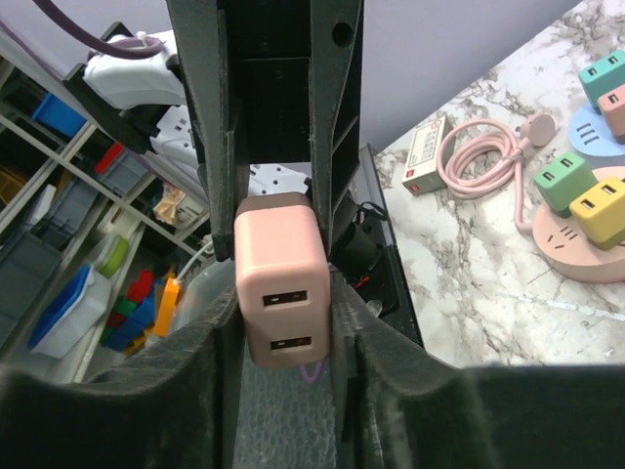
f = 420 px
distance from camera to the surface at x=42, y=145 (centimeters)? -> The camera is 224.9 cm from the surface at x=42, y=145.
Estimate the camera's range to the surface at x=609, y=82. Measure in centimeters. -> Maybe 40.4 cm.
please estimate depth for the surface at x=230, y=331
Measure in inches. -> About 4.3 in from the camera.
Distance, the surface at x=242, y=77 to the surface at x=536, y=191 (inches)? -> Just about 15.7 in.
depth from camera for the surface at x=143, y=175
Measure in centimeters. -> Around 236.4 cm.
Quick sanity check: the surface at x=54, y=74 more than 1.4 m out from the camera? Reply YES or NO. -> NO.
